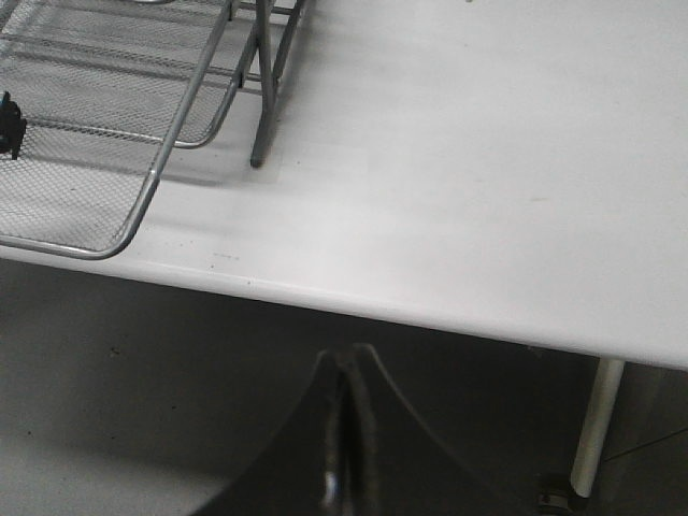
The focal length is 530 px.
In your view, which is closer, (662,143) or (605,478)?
(662,143)

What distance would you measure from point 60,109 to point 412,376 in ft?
2.951

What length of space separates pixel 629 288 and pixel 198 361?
0.988 metres

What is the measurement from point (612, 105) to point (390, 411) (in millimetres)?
521

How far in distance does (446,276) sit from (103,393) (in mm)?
1018

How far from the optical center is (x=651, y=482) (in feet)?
2.803

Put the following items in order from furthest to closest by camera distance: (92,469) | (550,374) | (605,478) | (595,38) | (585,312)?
(550,374) → (92,469) → (605,478) → (595,38) → (585,312)

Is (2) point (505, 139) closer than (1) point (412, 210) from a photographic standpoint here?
No

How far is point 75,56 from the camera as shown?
51.3 cm

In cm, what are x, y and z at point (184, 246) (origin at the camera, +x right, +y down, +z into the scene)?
(-12.3, 0.1, 41.7)

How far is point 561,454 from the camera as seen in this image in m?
1.087

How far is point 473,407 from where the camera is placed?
113.9 centimetres

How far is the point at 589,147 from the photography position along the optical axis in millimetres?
484

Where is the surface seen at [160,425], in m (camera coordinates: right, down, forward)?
(-0.384, 0.383, 1.138)

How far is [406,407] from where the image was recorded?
86 millimetres

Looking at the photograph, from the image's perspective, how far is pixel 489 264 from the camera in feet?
1.368

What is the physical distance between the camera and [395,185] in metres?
0.455

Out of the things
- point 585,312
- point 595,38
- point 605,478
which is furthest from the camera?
point 605,478

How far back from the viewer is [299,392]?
1.170 meters

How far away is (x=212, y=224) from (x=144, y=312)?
3.029 feet

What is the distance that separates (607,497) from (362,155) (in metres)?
0.799

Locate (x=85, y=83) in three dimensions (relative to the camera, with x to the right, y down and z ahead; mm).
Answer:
(-237, -151, 495)
